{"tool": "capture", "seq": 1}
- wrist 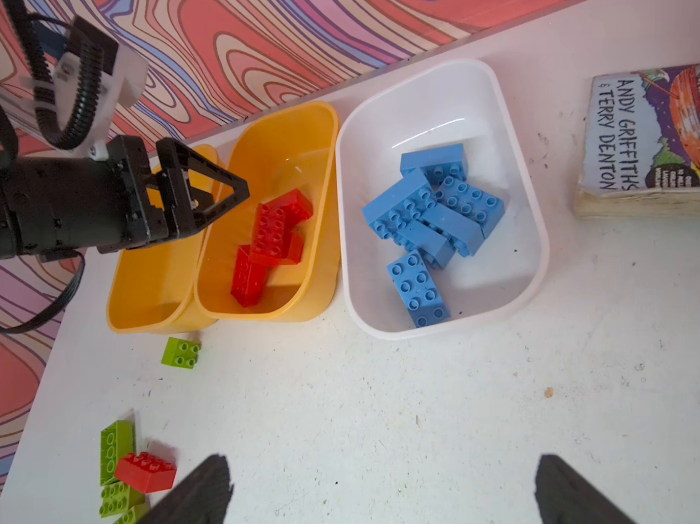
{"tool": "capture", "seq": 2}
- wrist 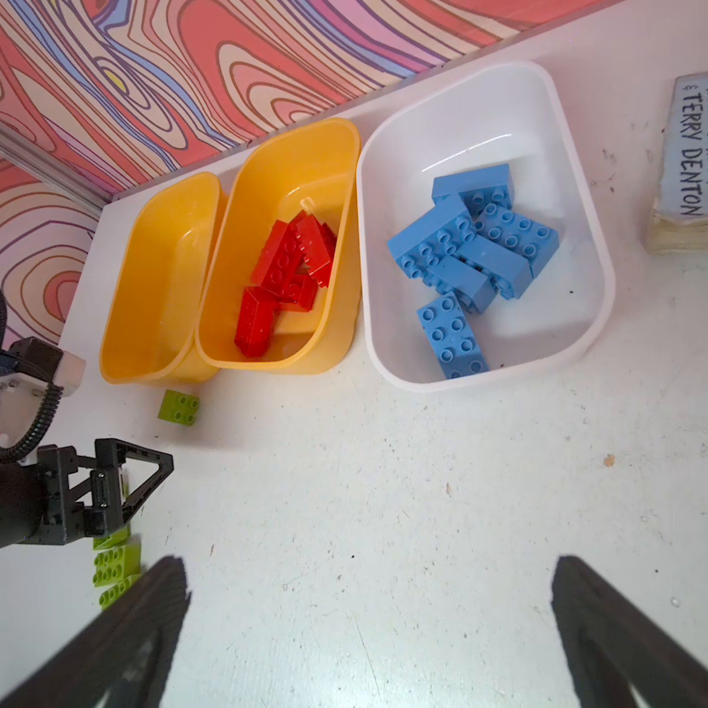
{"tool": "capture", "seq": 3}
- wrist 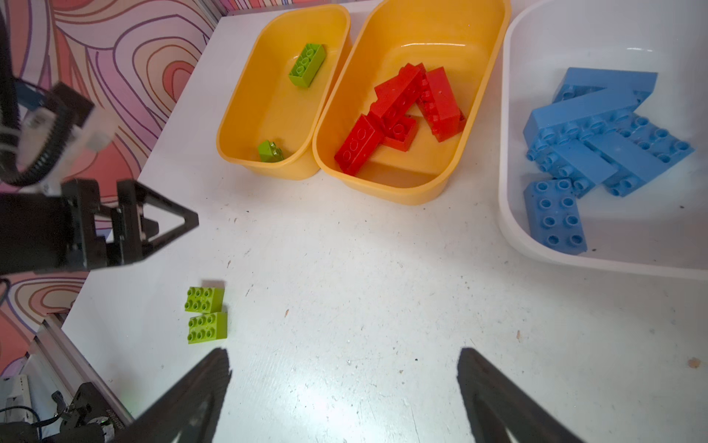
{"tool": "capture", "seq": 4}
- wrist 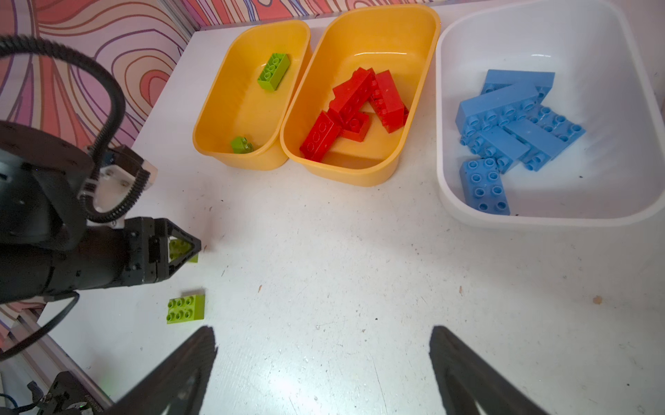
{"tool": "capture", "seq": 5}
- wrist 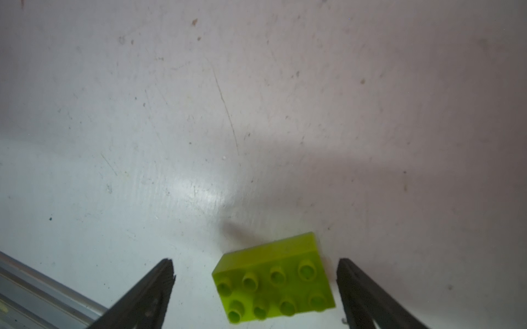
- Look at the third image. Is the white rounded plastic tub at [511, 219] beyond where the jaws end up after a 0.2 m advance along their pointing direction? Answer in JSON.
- {"result": false}
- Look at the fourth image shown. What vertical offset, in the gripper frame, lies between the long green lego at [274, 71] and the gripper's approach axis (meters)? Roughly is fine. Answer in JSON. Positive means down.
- {"down_m": -0.10}
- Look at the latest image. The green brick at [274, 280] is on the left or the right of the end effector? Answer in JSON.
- {"result": "right"}
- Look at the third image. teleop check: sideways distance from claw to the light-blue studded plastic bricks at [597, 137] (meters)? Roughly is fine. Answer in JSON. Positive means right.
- {"right_m": 0.23}
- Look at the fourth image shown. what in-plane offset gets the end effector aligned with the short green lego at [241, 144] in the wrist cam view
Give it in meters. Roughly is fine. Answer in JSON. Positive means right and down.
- {"right_m": -0.12, "down_m": 0.00}
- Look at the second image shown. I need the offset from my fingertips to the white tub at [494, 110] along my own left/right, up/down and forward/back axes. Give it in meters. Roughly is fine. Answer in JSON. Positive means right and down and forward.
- {"right_m": 0.12, "down_m": -0.11, "forward_m": 0.34}
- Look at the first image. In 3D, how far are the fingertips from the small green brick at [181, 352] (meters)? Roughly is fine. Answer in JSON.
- {"result_m": 0.40}
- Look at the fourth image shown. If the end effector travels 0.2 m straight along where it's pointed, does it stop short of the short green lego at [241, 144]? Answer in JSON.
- {"result": true}
